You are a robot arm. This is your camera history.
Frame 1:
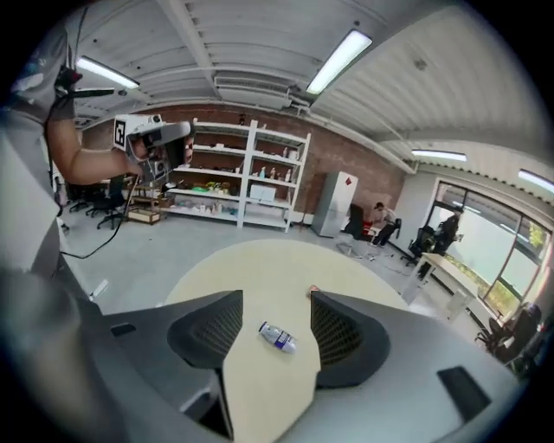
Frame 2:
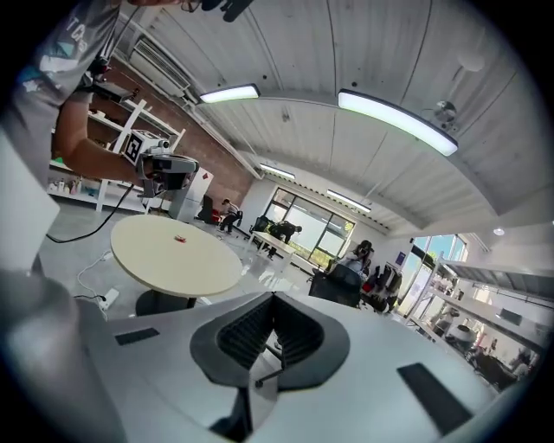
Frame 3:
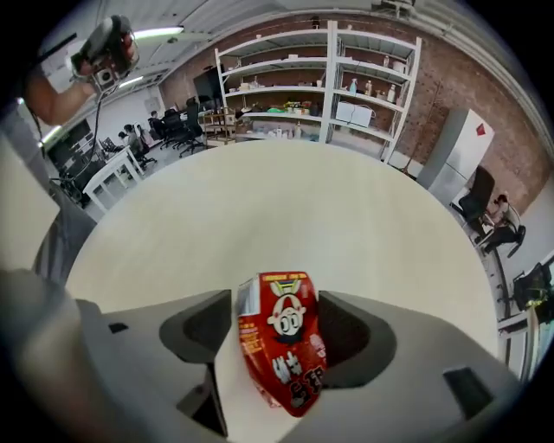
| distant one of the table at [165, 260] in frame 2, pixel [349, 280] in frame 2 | pixel [349, 280] in frame 2 |
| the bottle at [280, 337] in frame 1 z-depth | 1.0 ft |
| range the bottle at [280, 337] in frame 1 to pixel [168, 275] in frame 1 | 5.4 ft |
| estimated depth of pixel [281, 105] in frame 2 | 5.7 ft |
